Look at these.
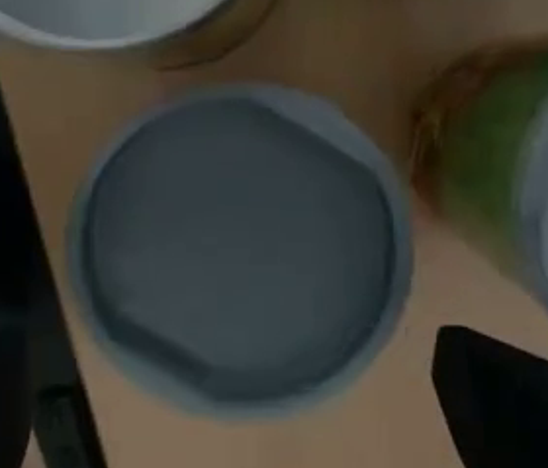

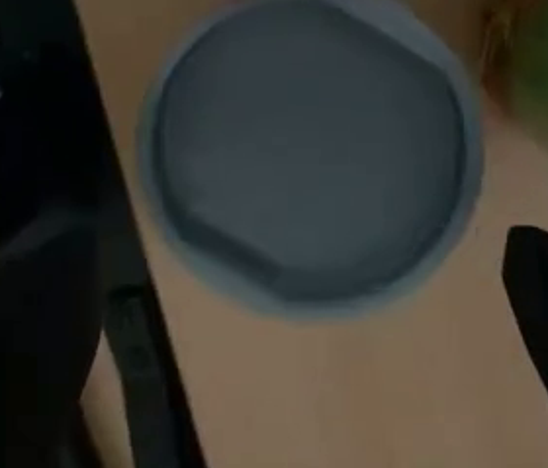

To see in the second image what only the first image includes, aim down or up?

up

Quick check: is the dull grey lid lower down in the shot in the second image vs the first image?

no

